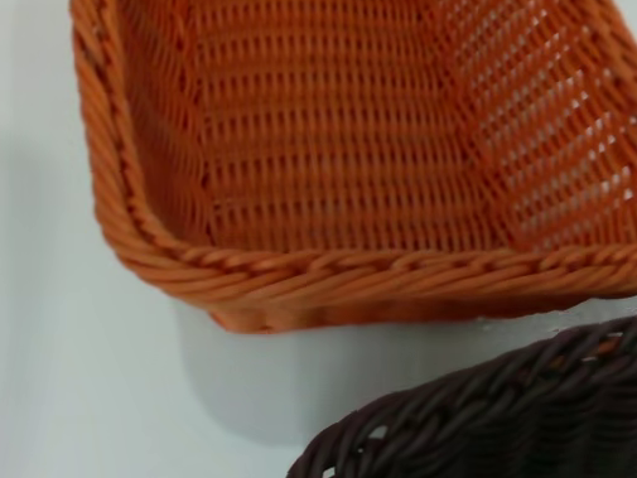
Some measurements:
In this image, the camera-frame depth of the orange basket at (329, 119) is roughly 34.6 cm.
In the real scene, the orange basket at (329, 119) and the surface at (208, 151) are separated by 5.9 cm, point to point.
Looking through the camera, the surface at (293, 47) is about 36.5 cm away.
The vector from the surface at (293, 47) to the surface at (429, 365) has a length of 16.5 cm.
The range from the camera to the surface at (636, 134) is 27.8 cm.
